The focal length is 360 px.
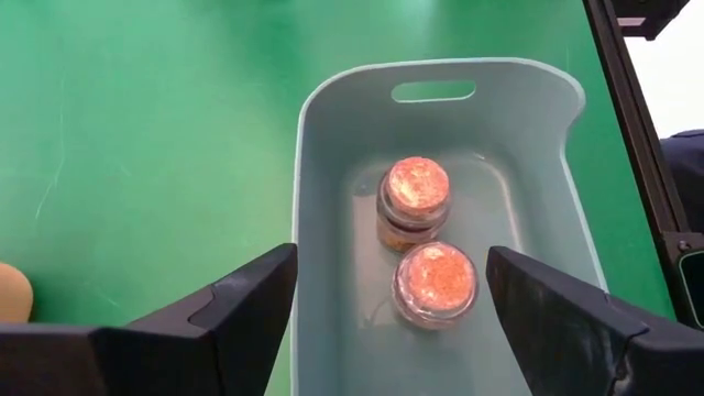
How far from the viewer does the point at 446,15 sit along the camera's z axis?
12.21 inches

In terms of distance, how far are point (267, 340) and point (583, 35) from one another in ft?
1.137

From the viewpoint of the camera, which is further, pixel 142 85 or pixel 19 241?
pixel 142 85

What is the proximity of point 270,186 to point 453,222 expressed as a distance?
12.7 cm

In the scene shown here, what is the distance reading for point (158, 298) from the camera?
0.220m

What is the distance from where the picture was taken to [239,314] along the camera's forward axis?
0.069 meters

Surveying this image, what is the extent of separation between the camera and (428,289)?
0.520 feet

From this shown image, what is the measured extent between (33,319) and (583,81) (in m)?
0.417

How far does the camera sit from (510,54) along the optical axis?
0.291 metres

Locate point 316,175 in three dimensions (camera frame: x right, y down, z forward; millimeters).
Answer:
(-21, -14, 193)

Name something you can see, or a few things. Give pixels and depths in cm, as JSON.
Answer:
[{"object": "blue tray", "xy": [320, 221], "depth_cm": 19.5}]

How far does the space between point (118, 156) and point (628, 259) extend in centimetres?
35.8

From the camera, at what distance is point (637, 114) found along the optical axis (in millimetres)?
262

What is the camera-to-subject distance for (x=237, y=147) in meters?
0.263

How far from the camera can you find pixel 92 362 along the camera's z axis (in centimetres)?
3.8

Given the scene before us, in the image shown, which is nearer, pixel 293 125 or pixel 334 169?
pixel 334 169

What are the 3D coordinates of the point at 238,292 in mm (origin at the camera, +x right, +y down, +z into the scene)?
(-25, 19, 75)

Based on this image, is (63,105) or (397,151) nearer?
(397,151)
